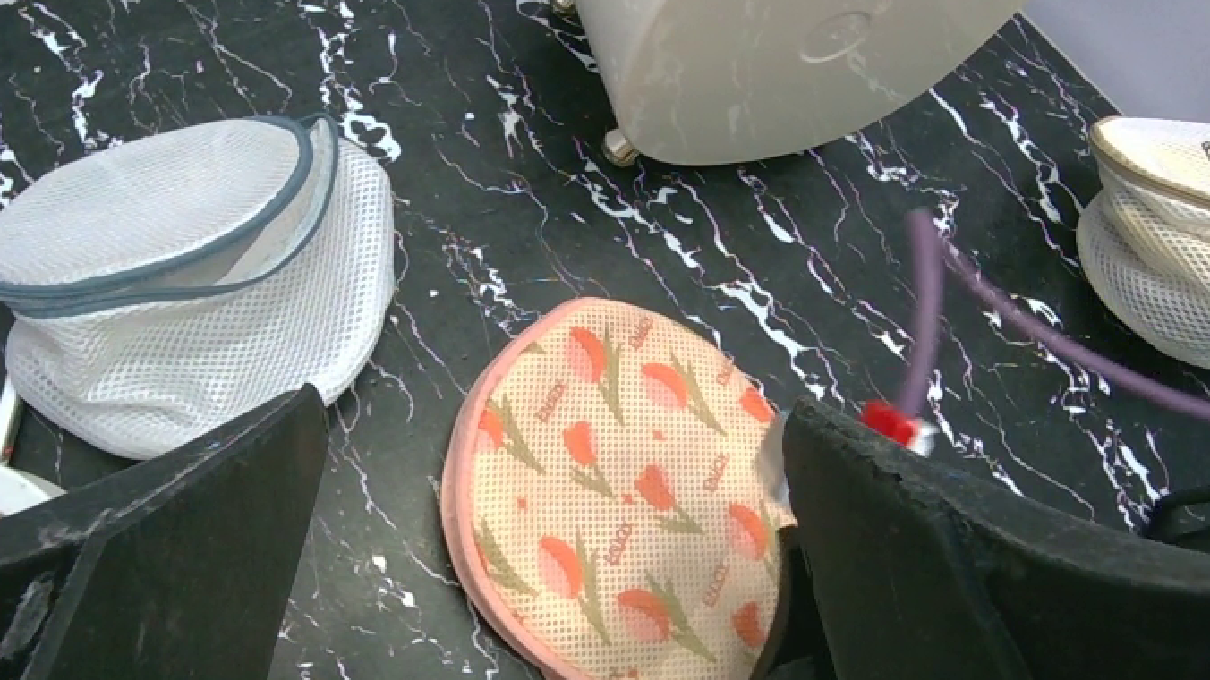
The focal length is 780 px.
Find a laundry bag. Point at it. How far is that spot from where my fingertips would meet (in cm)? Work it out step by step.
Where the fingertips would meet: pixel (550, 418), depth ≈ 14.9 cm
Laundry bag: pixel (187, 260), depth ≈ 31.6 cm
Ahead = object depth - fingertip depth = 31.6 - 14.9 = 16.7 cm
Right of the fingertips ≈ -15.1 cm
Down from the fingertips ≈ -4.3 cm
Total distance = √(ahead² + right² + down²) = √(16.7² + (-15.1)² + (-4.3)²) = 22.9 cm
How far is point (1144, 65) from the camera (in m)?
0.630
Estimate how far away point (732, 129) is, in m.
0.448
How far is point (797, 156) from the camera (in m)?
0.526
